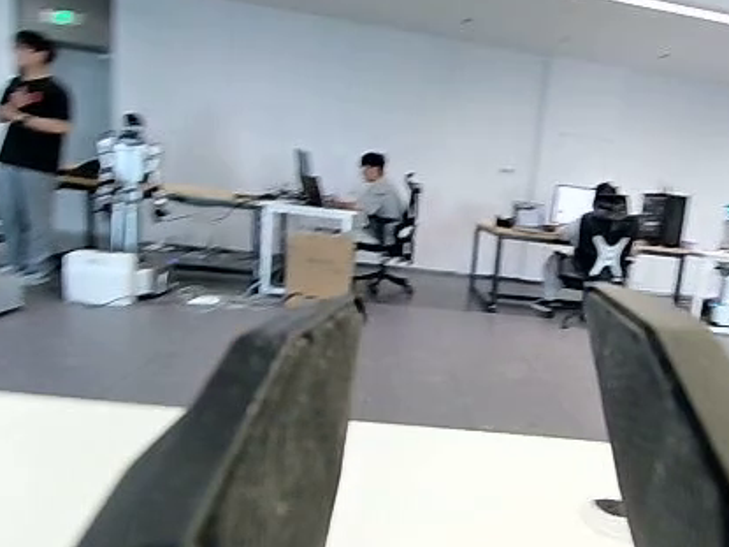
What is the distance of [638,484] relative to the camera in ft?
0.23

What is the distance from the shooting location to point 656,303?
0.244ft

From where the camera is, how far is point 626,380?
0.233 feet

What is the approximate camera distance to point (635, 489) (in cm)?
7.0

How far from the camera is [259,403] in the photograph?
6.4 cm

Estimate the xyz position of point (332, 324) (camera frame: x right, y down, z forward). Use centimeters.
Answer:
(-0.5, 0.8, 8.3)

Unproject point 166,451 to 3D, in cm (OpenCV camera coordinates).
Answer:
(-2.1, 1.9, 6.2)

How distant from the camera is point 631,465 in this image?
0.07 metres

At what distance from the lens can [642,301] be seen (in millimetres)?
75

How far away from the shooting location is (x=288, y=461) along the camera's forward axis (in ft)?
0.23

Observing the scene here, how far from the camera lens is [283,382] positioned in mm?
69
